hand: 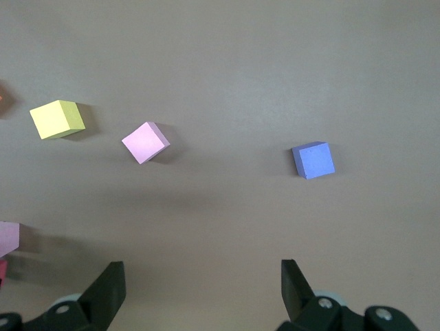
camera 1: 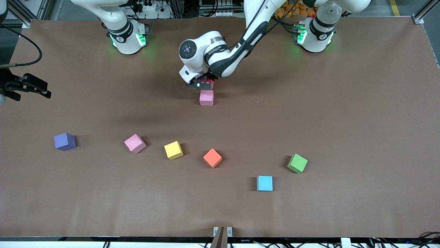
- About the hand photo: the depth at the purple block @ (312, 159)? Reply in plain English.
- Along the camera's viewing axis, the purple block @ (312, 159) is 52.1 cm out.
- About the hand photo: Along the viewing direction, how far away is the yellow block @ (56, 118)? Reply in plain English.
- The yellow block @ (56, 118) is at a depth of 51.4 cm.
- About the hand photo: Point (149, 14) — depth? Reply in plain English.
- From the look of it, point (149, 14) is 54.1 cm from the camera.
